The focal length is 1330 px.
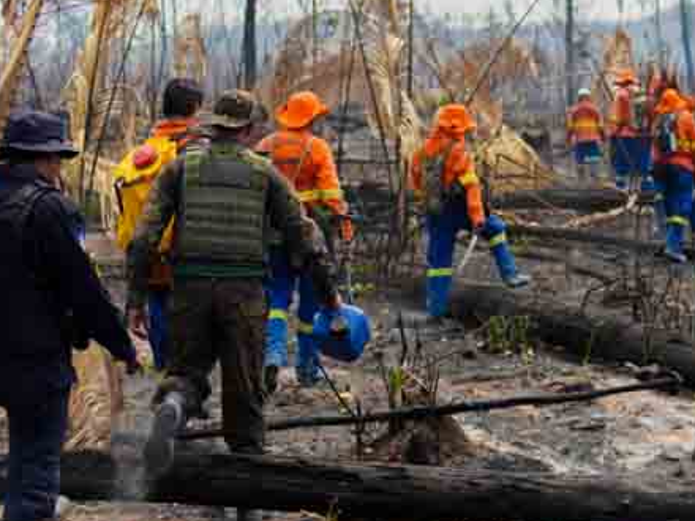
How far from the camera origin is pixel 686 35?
32986 mm

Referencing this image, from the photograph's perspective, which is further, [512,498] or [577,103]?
[577,103]

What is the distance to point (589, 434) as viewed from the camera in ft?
21.5

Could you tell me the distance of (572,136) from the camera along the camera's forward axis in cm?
1987

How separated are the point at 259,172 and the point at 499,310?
168 inches

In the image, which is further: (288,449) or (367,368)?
(367,368)

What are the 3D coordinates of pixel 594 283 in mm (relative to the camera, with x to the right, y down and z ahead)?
(2110, 196, 11366)

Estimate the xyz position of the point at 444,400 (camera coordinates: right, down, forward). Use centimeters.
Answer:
(52, 75, 713)

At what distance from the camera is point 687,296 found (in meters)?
10.6

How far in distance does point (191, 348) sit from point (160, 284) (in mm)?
819

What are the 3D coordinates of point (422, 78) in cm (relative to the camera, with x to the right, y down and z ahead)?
(99, -241, 1772)

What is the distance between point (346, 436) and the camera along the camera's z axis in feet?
21.4

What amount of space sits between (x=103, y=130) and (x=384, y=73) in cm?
260

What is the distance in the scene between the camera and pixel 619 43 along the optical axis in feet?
59.9

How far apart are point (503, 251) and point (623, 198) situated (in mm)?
5501

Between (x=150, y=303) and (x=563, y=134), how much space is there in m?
23.4

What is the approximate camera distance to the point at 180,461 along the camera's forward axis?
4.80 meters

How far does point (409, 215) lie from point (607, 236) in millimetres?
2739

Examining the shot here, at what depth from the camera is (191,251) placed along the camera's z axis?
5.13m

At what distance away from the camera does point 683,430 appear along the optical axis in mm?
6618

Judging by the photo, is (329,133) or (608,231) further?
(329,133)

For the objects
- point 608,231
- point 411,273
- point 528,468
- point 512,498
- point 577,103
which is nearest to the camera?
point 512,498

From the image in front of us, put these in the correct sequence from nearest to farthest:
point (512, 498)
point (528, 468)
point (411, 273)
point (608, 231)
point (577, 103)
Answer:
point (512, 498) → point (528, 468) → point (411, 273) → point (608, 231) → point (577, 103)
